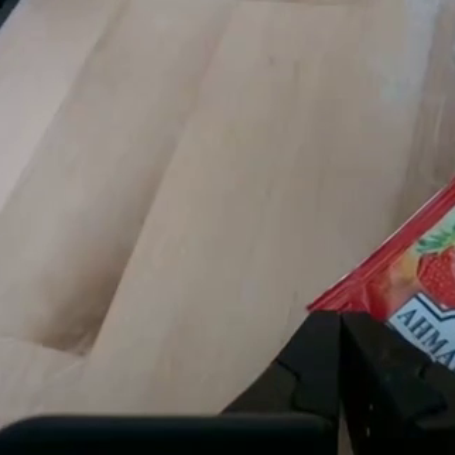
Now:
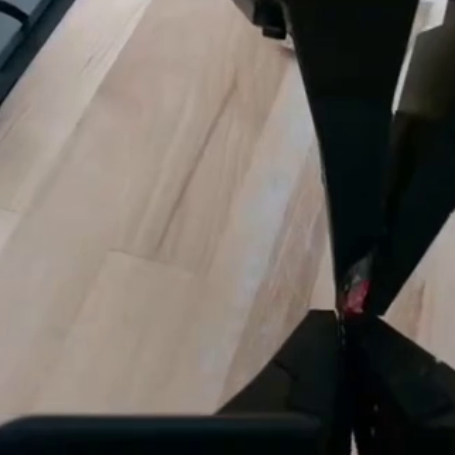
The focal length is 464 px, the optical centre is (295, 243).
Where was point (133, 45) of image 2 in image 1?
out of view
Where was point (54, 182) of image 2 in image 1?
out of view
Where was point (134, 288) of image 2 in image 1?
out of view
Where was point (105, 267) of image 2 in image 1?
out of view
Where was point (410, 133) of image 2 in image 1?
moved
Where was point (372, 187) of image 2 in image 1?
moved
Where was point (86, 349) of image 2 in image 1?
out of view
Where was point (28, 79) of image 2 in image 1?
out of view
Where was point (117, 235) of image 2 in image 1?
out of view
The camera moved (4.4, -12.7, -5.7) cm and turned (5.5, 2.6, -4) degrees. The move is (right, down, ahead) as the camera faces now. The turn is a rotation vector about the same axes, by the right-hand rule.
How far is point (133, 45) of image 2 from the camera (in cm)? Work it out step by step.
In image 1: out of view, so can't triangulate
Estimated depth ≈ 25.4 cm
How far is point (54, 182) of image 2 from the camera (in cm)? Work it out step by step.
In image 1: out of view, so can't triangulate
Estimated depth ≈ 21.6 cm
